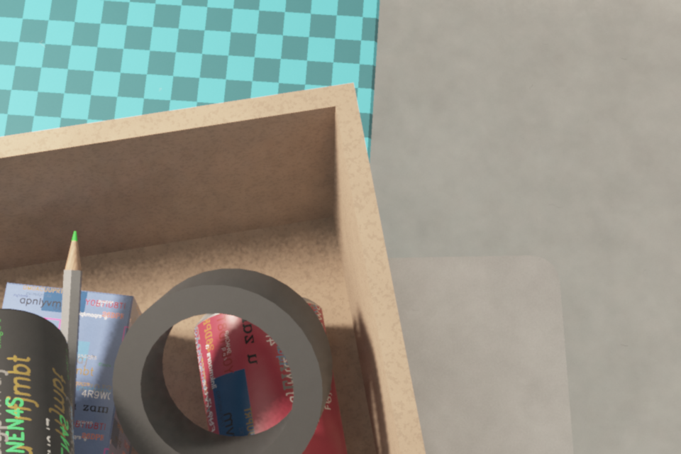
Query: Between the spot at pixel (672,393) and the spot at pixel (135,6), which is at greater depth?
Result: It would be the spot at pixel (672,393).
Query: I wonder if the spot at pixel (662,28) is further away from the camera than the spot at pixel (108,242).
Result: Yes.
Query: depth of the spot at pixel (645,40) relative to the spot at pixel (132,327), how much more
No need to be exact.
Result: Something like 0.9 metres.
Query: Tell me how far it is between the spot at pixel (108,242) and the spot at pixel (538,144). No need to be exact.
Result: Straight line: 0.8 metres.
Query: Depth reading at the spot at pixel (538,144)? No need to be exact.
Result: I'd say 1.5 metres.
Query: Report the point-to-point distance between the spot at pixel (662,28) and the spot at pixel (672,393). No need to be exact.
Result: roughly 0.4 metres
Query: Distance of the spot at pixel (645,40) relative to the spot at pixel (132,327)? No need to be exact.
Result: I'd say 1.0 metres.
